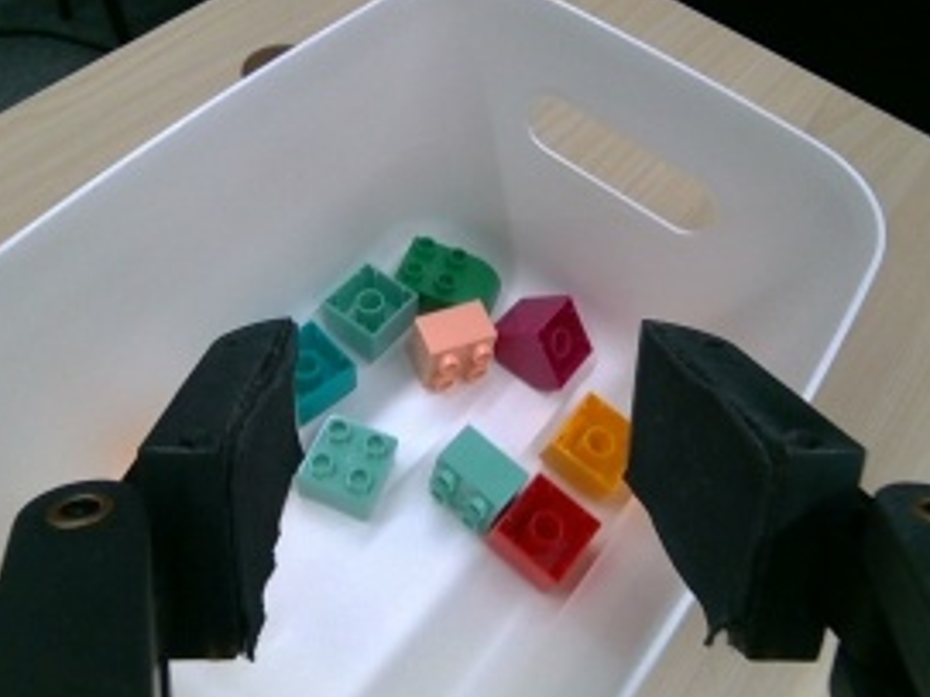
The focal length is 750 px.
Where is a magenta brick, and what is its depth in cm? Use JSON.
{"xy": [547, 341], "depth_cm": 32.6}
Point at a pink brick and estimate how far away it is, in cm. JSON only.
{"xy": [454, 345], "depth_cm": 31.5}
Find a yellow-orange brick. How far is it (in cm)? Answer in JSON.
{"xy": [591, 441], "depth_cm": 31.0}
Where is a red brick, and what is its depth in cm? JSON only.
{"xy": [547, 533], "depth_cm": 29.3}
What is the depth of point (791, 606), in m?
0.08
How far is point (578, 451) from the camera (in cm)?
30.8
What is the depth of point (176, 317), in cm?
27.1
